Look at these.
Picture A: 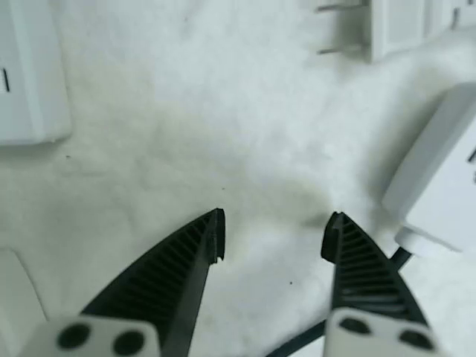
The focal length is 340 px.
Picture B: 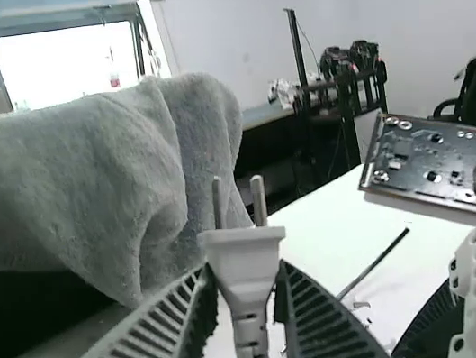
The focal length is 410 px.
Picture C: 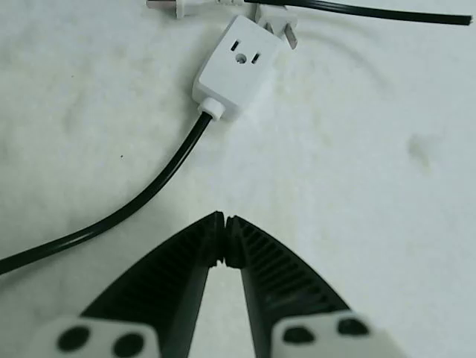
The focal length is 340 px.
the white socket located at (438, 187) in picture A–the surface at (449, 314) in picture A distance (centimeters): 7
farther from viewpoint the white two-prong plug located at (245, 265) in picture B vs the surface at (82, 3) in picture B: surface at (82, 3) in picture B
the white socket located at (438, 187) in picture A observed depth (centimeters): 12
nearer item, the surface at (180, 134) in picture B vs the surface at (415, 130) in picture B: surface at (415, 130) in picture B
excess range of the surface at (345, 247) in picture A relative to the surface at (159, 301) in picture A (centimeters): 2
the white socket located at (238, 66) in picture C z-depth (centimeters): 16
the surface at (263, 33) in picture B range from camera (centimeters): 284
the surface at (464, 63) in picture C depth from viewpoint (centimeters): 23
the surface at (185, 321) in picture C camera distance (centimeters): 9
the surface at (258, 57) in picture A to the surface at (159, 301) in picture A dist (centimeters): 10
